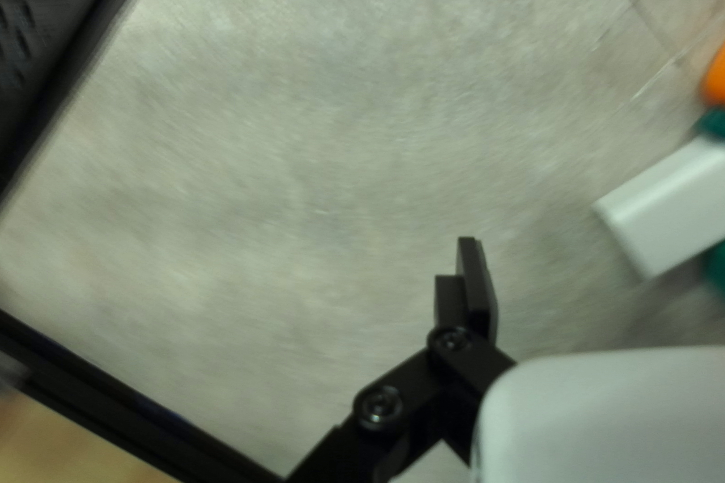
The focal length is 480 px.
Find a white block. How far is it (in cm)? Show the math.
Pixel: (682, 207)
Endpoints: (656, 163), (709, 247)
Span in pixels = sqrt((709 - 656)^2 + (247 - 163)^2) = 99 px
True span: about 4.1 cm
Depth = focal length * true span / span in pixels = 480 * 4.1 / 99 = 19.9 cm
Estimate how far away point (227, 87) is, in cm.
20.0
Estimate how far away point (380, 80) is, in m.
0.199
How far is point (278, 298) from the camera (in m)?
0.241
